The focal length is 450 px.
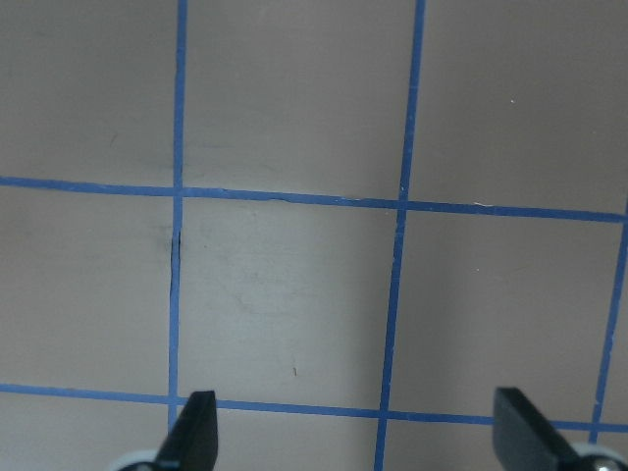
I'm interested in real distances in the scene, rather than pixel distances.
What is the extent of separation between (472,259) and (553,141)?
0.486ft

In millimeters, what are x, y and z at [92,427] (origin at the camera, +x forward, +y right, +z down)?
(525, -262, 224)

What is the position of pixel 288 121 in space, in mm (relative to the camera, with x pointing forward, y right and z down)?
(476, -31, -119)

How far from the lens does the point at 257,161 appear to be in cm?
48.2

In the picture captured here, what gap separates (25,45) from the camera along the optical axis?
1.546ft

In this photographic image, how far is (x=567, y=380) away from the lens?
0.51 meters

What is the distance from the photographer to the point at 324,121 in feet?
1.56

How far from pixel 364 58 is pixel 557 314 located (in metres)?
0.34

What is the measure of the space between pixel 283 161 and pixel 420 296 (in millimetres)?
209

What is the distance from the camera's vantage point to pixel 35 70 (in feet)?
1.56

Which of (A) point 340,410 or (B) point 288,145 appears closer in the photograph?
(B) point 288,145

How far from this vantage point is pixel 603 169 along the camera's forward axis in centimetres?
47.5

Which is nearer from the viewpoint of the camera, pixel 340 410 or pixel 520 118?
pixel 520 118

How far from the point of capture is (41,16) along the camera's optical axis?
467 mm

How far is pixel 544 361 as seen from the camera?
50.3cm

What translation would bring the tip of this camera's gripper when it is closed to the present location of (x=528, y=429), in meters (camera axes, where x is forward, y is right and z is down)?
(-0.039, 0.044, -0.006)

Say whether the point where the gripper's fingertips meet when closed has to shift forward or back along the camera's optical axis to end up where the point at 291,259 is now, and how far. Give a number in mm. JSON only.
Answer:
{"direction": "forward", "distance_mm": 334}

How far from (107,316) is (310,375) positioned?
23.7 cm

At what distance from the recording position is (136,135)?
48.1cm

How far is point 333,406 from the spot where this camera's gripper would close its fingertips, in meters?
0.38

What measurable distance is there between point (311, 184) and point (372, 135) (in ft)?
0.27

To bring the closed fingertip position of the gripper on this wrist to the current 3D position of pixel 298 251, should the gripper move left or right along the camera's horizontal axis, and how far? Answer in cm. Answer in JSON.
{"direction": "left", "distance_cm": 3.3}

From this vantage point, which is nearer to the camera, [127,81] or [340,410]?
[127,81]

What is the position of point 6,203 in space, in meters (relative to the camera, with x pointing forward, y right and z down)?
(0.494, -0.340, -0.034)

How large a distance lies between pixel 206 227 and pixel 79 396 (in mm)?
249
